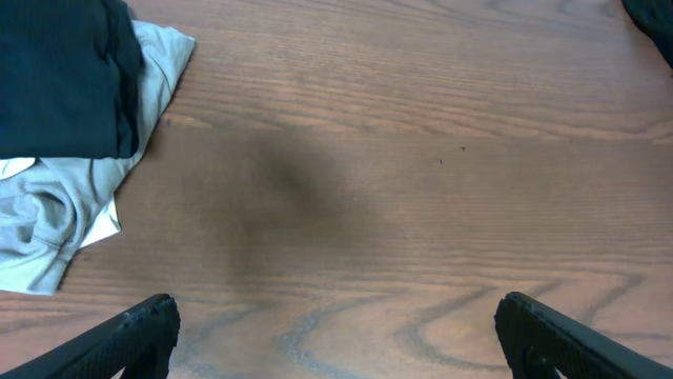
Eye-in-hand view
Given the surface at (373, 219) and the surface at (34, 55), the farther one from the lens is the surface at (373, 219).
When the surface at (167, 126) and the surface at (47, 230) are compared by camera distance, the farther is the surface at (167, 126).
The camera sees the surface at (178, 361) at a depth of 0.274 m.
